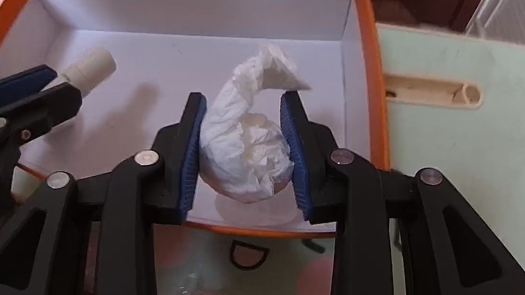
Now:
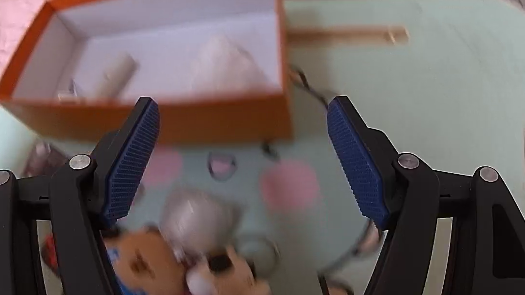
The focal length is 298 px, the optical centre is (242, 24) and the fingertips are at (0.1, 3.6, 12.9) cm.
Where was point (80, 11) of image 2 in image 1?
out of view
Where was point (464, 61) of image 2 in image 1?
out of view
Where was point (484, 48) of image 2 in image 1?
out of view
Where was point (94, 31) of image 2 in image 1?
[85, 21]
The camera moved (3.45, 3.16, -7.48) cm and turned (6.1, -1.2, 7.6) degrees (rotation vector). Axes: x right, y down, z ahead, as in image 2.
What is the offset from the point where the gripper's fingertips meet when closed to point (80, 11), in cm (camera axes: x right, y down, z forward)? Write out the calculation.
Match in image 1: out of view, so can't triangulate
Estimated depth ≈ 27.4 cm
Right of the camera ≈ -16.7 cm
Down from the camera ≈ -1.3 cm
Offset = (right, down, depth) − fingertips = (-16.7, -1.3, 27.4) − (0.1, 3.6, 12.9) = (-16.8, -4.9, 14.5) cm
Between the fingers? no
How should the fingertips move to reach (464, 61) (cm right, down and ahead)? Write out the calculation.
Match in image 1: out of view, so can't triangulate
Estimated depth ≈ 18.1 cm
Right of the camera ≈ 17.0 cm
Down from the camera ≈ 2.9 cm
Offset = (right, down, depth) − fingertips = (17.0, 2.9, 18.1) − (0.1, 3.6, 12.9) = (16.9, -0.7, 5.2) cm
Between the fingers? no
